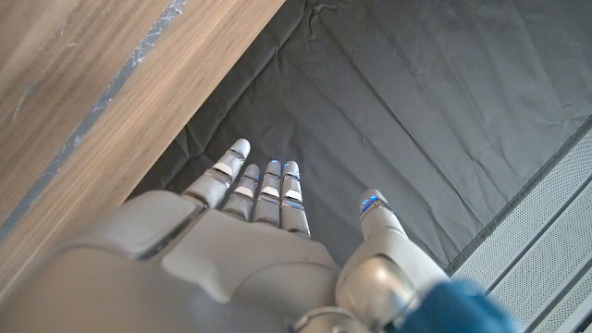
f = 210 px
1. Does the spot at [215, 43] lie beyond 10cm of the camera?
yes
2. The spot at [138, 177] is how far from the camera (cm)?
44.5cm
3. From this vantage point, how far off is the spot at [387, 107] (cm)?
52.8cm
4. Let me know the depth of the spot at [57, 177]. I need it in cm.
24.0cm
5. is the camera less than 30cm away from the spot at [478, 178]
no
